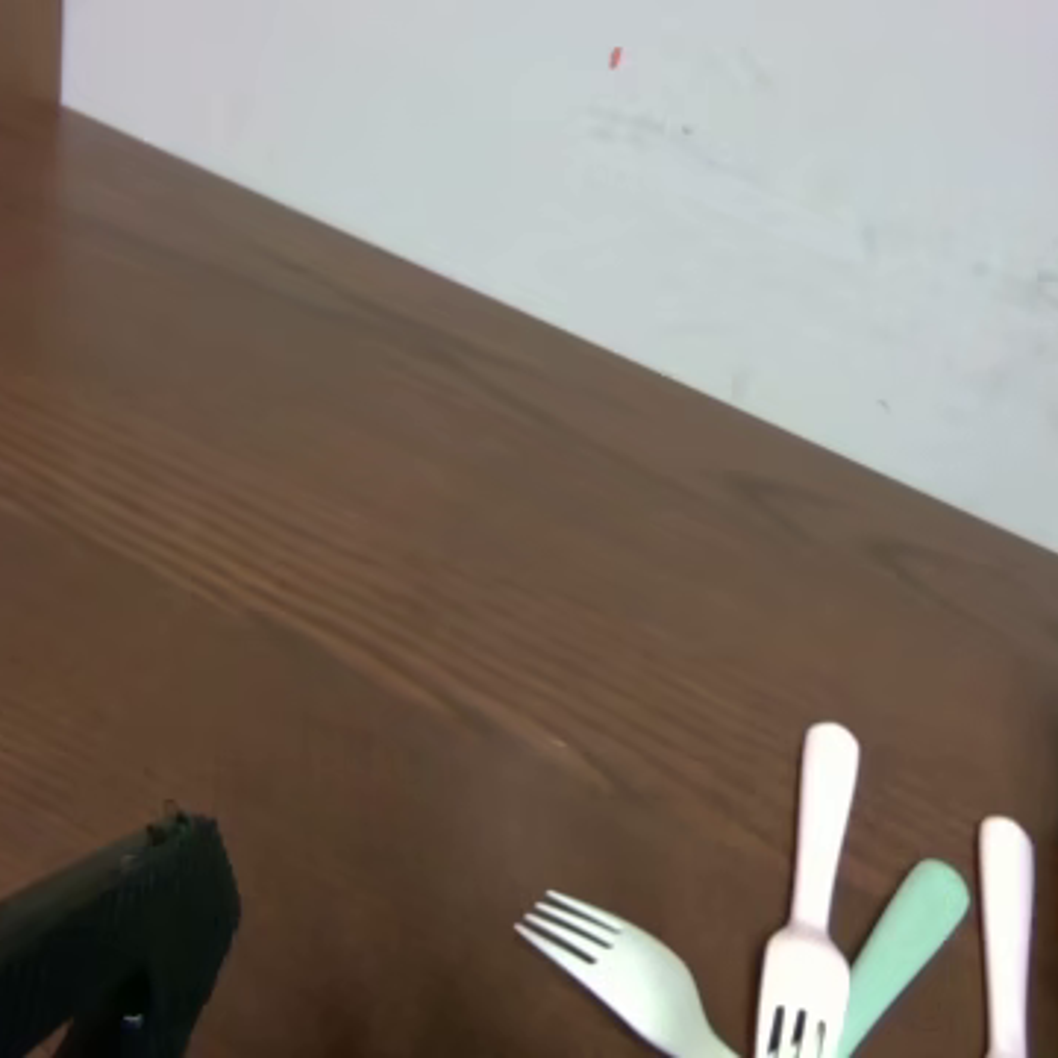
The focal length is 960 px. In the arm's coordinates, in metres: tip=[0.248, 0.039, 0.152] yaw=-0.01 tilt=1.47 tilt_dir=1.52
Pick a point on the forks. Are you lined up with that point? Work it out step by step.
Forks: pixel (815, 880)
Spot straight below the gripper: below the image
Gap right in the image ≈ 0.120 m
Gap up in the image ≈ 0.154 m
Image right, in the arm's axes = (cos(yaw), sin(yaw)) = (cos(-0.01), sin(-0.01)) = (1.000, -0.010)
Image up, in the arm's axes = (-sin(yaw), cos(yaw)) = (0.010, 1.000)
Move = gap right × image right + gap up × image up = 0.120 × (1.000, -0.010) + 0.154 × (0.010, 1.000) = (0.122, 0.153) m
Goal = tip + move = (0.248, 0.039) + (0.122, 0.153) = (0.370, 0.192) m
Length of the move = √(0.122² + 0.153²) = 0.196 m
Lined up (within 0.02 m)? 0.196 ≥ 0.02, so no
